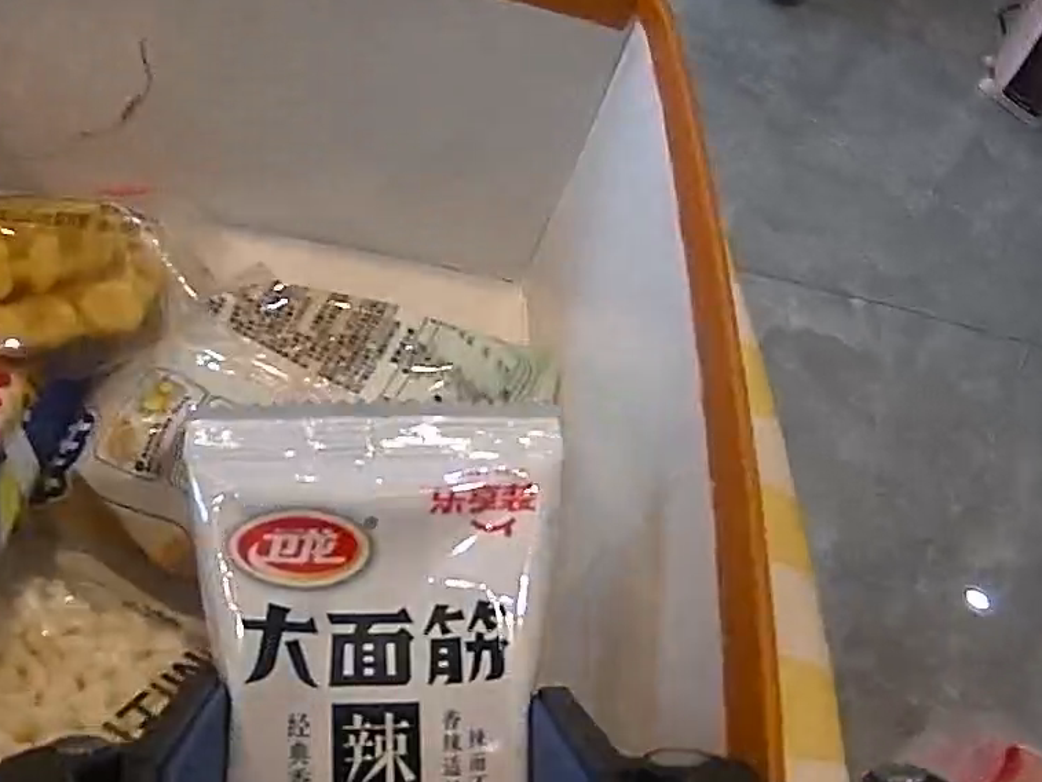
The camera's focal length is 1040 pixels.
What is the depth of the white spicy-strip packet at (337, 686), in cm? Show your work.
True span ≈ 3.7 cm
Opposite edges: (229, 686), (533, 686)
Span in the image = 533 - 229 = 304 px
Depth = focal length · true span / span in the image = 1040 · 3.7 / 304 = 12.7 cm
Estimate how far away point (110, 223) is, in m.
0.237
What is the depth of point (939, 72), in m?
1.344
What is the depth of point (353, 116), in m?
0.269
